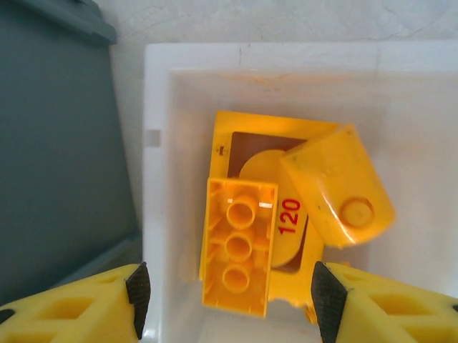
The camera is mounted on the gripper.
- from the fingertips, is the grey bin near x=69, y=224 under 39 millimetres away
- No.
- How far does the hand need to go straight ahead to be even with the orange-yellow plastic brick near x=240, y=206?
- 0.042 metres.
